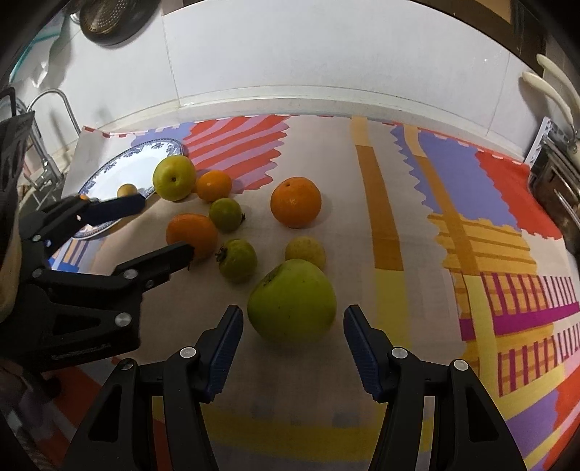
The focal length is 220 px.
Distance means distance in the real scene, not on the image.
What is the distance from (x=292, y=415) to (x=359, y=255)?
0.408ft

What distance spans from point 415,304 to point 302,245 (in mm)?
94

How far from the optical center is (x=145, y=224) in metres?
0.197

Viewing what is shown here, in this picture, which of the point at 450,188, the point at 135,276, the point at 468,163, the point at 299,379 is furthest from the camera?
the point at 468,163

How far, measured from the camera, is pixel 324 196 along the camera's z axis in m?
0.209

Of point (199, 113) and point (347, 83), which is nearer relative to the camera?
point (347, 83)

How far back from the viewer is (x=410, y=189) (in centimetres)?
21.8

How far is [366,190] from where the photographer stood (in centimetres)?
21.4

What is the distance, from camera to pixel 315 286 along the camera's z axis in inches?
4.27

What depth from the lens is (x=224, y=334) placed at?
0.291 feet

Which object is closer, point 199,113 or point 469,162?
point 469,162

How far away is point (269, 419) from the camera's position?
0.338ft

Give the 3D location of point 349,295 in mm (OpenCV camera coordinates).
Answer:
(39, 32, 150)

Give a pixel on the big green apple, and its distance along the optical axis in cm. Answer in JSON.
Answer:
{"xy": [291, 300], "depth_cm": 10.4}

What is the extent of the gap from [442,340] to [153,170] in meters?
0.372

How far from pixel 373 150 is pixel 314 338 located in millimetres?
257

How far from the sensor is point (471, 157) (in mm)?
267

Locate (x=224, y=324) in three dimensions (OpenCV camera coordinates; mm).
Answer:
(-32, 35, 96)
